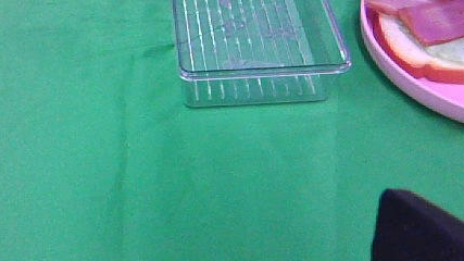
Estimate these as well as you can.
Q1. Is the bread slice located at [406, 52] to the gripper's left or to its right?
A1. right

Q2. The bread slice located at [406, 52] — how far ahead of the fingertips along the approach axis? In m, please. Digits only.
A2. 0.331

